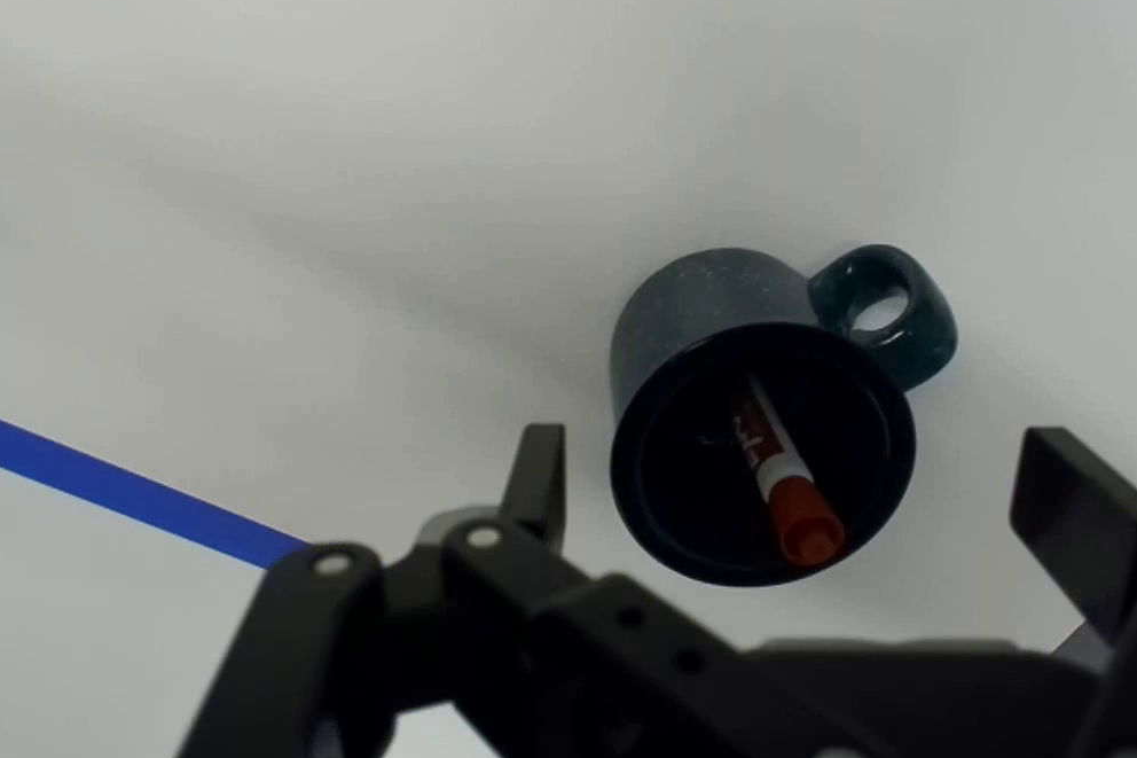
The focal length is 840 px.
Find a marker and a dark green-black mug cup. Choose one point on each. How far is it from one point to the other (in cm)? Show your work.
Marker: pixel (802, 517), depth ≈ 24.5 cm
Dark green-black mug cup: pixel (727, 320), depth ≈ 26.7 cm
Offset in the image plane ≈ 6.2 cm
Depth offset = 26.7 − 24.5 = 2.2 cm
Distance = √(offset in the image plane² + depth offset²) = √(6.2² + 2.2²) = 6.6 cm
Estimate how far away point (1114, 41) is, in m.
0.310
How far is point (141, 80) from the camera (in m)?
0.298
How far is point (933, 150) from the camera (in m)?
0.324
